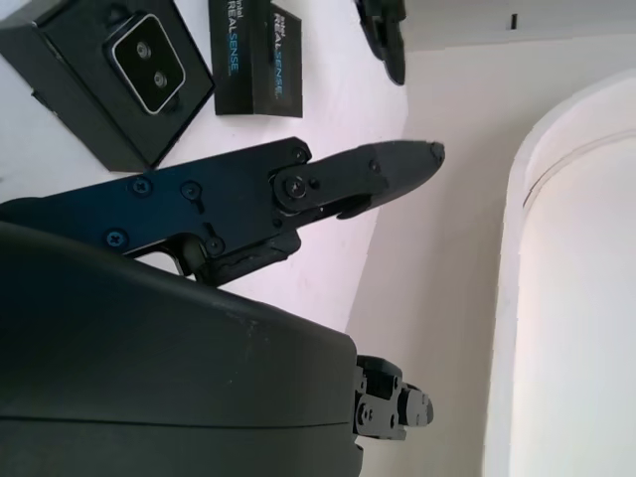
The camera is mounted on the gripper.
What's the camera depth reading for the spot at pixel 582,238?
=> ~21.7 inches
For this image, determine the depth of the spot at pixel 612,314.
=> ~19.5 inches
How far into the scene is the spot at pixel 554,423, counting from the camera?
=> ~18.2 inches
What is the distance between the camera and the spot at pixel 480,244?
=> ~24.6 inches
